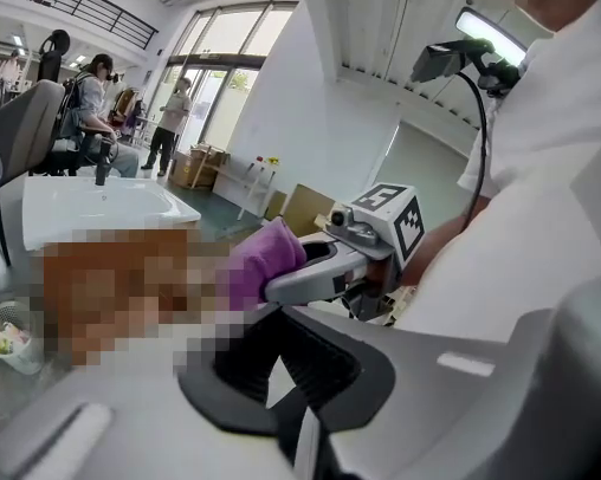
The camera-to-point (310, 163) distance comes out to 253 cm.
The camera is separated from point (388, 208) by 17 cm.
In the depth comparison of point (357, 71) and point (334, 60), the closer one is point (334, 60).
